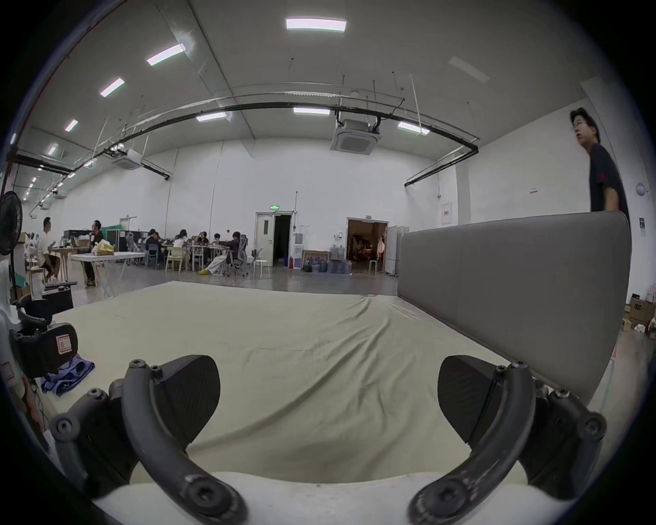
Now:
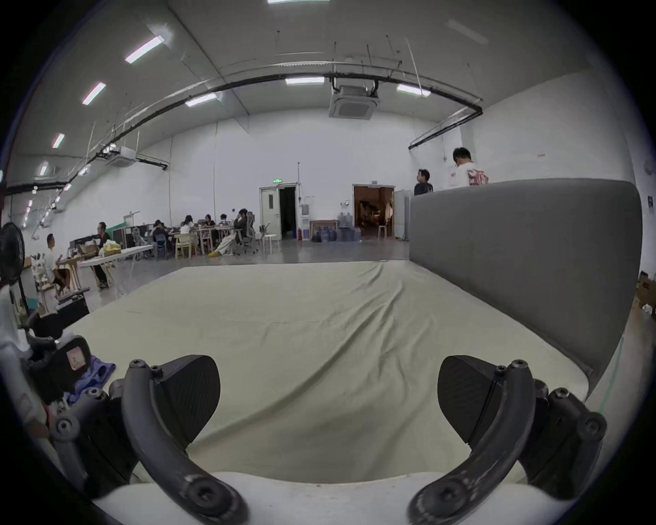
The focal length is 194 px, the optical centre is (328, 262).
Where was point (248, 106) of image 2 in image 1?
[255, 130]
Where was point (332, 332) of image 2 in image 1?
[315, 362]
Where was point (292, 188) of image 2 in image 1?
[288, 216]
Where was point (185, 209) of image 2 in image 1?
[180, 222]
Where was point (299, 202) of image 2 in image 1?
[293, 230]
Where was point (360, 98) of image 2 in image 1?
[362, 133]
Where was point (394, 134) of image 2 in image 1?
[391, 170]
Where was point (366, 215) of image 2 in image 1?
[358, 248]
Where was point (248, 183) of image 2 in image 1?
[245, 206]
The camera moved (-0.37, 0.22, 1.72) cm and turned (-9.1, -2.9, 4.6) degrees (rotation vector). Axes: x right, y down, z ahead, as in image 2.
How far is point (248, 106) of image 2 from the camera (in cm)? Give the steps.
Same point in image 1: (255, 130)
Lens distortion: too large to triangulate
Estimated depth ≈ 522.7 cm
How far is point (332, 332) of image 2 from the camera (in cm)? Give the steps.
Same point in image 1: (315, 362)
Lens distortion: too large to triangulate
Estimated depth ≈ 57.2 cm
